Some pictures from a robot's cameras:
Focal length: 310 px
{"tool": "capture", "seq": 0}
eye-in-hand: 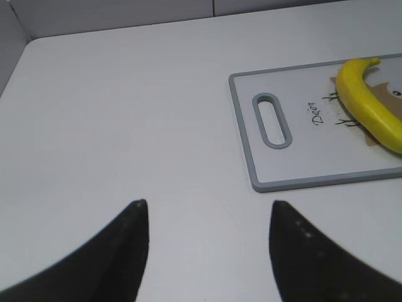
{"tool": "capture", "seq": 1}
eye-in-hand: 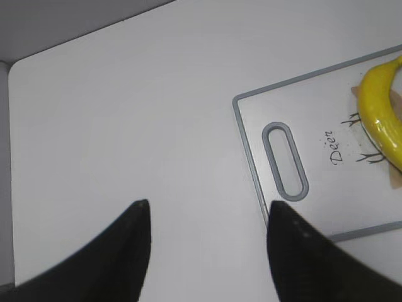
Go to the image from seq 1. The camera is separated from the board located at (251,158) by 43.5cm.
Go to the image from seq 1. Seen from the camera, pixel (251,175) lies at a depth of 43.5cm.
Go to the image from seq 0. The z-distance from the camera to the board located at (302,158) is 40.4cm.
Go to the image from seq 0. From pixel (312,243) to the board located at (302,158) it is 33.5cm.
